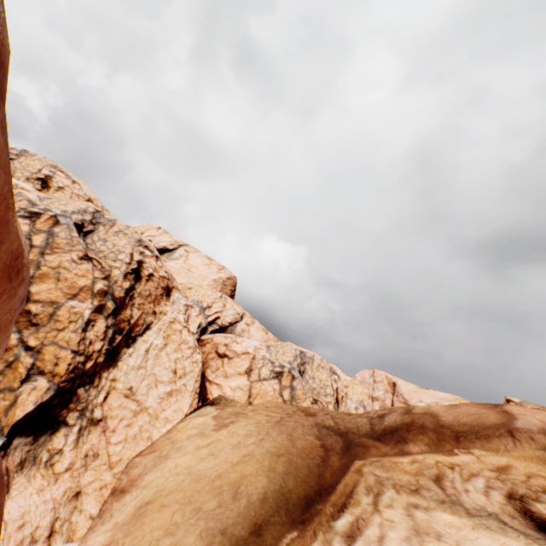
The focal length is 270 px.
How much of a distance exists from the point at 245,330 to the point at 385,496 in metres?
36.3

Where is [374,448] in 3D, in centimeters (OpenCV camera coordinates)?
(180, 312, 486)

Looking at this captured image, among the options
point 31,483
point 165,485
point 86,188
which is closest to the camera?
point 165,485

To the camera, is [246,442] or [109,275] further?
[109,275]

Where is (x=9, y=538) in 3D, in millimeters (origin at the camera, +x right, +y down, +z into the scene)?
(-13745, 13879, 14258)

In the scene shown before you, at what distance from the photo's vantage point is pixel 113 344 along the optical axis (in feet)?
74.3

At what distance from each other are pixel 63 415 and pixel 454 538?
24.6 meters

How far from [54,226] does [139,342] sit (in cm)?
1184

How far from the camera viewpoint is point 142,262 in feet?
84.9

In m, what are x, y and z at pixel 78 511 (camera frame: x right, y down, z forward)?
(-12.52, 15.31, 17.53)

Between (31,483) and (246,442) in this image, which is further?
(31,483)

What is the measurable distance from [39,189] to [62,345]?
2093 inches

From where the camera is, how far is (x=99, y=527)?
2736mm

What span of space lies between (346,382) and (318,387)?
702 inches

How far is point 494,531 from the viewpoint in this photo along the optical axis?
3002mm

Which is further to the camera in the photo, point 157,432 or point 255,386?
point 255,386

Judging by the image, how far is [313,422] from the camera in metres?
5.91

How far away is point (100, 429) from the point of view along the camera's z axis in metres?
20.5

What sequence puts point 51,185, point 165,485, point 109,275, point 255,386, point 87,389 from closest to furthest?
point 165,485 < point 87,389 < point 109,275 < point 255,386 < point 51,185

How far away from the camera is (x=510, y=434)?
507 centimetres

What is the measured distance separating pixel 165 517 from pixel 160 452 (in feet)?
3.82

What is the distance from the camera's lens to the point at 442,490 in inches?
156

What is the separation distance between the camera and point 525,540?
9.13ft
